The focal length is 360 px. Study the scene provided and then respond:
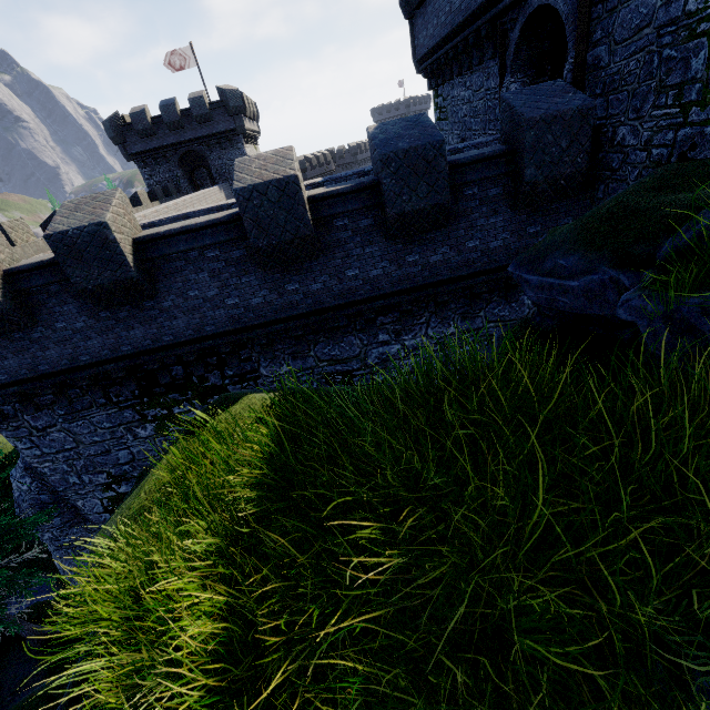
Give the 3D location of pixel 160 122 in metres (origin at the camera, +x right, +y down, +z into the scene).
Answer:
(-16.58, -19.79, 30.23)

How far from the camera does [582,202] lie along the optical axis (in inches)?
330

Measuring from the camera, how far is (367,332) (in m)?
9.88

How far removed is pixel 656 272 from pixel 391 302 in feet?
20.2

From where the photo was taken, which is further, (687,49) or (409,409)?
(687,49)

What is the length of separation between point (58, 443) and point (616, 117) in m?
16.8

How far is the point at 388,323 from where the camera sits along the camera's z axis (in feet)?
32.9

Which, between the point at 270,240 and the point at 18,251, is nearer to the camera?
the point at 270,240

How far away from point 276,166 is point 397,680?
8039mm

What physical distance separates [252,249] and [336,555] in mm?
7284

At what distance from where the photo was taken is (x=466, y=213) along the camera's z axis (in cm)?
825

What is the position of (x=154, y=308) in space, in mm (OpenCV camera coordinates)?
(-4883, -1123, 8656)

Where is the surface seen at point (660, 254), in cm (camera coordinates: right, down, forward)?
(311, -102, 361)

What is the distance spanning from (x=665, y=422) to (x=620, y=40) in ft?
27.7

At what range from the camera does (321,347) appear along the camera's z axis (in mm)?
10203

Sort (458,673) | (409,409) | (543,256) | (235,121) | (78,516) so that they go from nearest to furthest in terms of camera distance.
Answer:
(458,673)
(409,409)
(543,256)
(78,516)
(235,121)

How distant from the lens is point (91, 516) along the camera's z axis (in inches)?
500

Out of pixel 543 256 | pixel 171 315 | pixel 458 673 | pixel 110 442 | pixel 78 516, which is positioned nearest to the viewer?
pixel 458 673

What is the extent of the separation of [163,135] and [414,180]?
33166 millimetres

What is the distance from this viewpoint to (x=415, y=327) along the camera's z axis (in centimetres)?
1018

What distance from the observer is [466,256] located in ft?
28.8

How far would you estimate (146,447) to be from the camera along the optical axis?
11.4 metres

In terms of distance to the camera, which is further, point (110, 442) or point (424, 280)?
point (110, 442)
